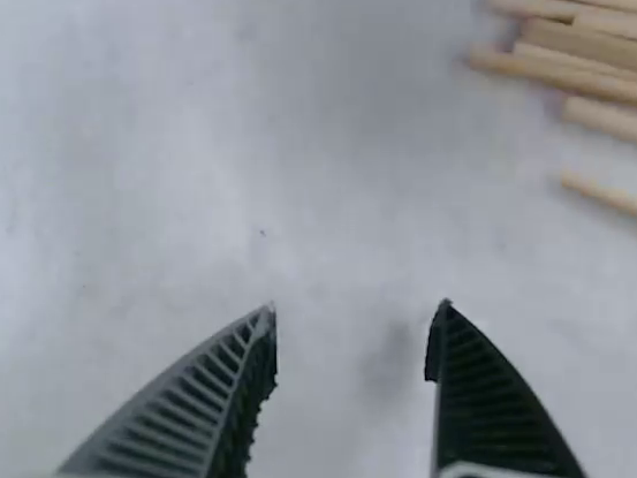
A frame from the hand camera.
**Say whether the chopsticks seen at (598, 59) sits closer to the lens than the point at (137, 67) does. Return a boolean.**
true

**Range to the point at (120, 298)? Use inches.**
The camera is 6.3in from the point at (120, 298).

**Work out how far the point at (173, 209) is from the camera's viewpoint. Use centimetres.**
The point at (173, 209) sits about 16.0cm away.

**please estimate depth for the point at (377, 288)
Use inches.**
I'd estimate 5.7in.

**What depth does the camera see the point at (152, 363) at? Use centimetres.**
15.4cm from the camera.

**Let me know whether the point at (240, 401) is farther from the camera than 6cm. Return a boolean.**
true

